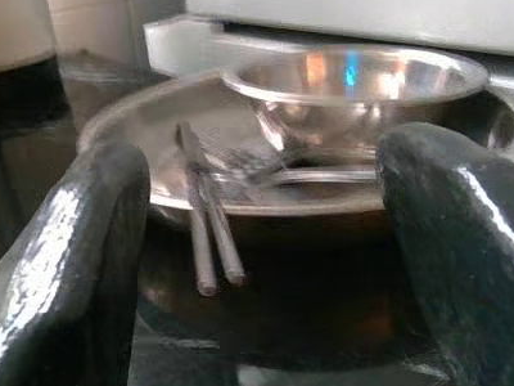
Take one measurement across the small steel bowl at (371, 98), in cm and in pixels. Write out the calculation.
Actual size ~ 10.0 cm
Opposite edges: (256, 111), (483, 87)
Size in pixels = sqrt((483 - 256)**2 + (111 - 87)**2) = 228 px
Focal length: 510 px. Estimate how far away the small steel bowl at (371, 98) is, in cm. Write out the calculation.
Depth = focal length * actual size / size in pixels = 510 * 10.0 / 228 = 22.4 cm
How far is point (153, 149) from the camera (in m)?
0.265
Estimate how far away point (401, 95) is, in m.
0.270
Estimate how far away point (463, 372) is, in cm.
7.1
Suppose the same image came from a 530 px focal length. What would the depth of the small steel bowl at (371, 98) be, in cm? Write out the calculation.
Depth = focal length * actual size / size in pixels = 530 * 10.0 / 228 = 23.2 cm
